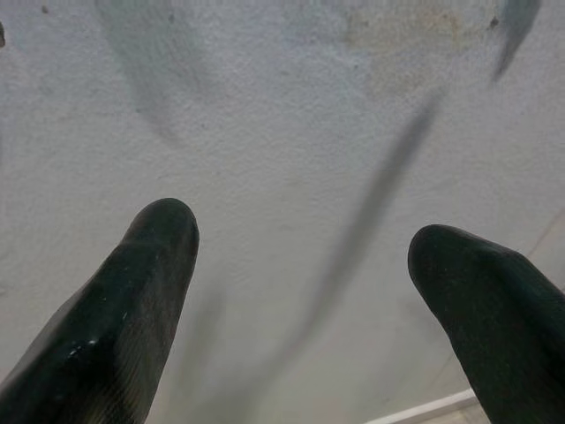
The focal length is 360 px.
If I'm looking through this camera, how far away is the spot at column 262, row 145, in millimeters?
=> About 193 millimeters
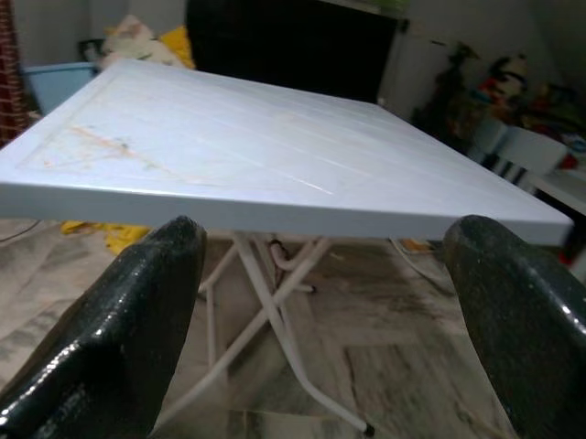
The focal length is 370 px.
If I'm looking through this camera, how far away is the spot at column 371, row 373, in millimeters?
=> About 1082 millimeters
